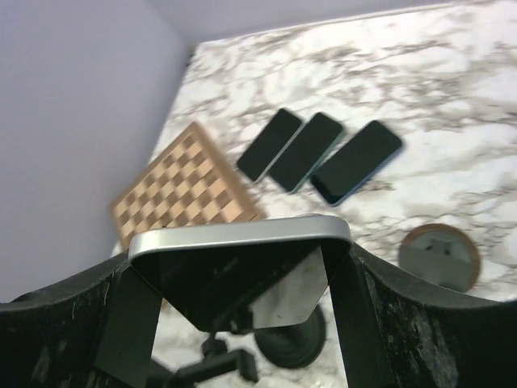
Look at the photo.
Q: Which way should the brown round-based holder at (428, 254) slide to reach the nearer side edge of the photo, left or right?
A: right
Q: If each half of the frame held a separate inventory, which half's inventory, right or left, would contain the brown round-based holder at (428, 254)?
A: right
